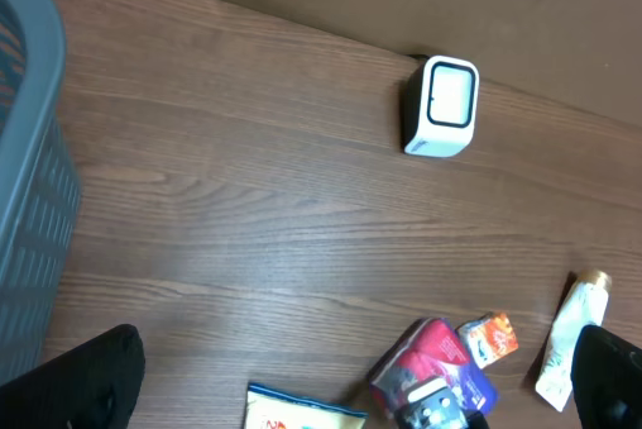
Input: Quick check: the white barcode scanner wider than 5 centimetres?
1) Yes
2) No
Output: 1
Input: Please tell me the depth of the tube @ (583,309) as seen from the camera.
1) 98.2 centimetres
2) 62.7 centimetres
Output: 2
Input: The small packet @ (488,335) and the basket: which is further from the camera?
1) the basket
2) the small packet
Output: 2
